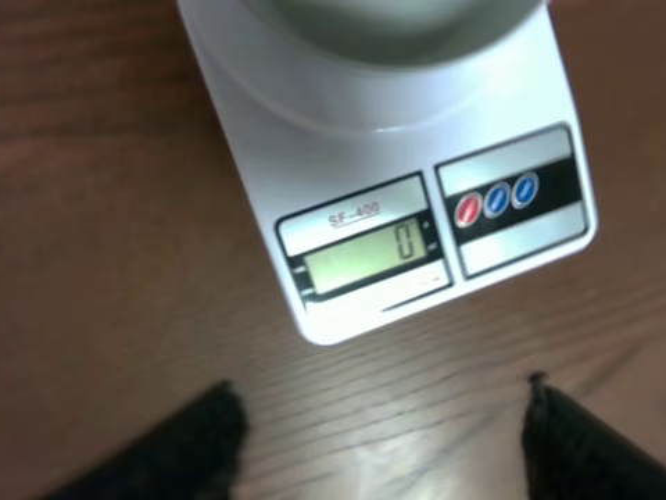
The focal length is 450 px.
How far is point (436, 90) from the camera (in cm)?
17.2
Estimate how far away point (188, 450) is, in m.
0.08
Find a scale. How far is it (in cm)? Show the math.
Position in the image: (408, 152)
Edges: (242, 177), (561, 61)
Size in pixels = sqrt((561 - 242)^2 + (177 - 61)^2) = 339 px
Physical size: about 15.0 cm
Depth = focal length * physical size / size in pixels = 450 * 15.0 / 339 = 19.9 cm
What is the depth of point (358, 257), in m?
0.20
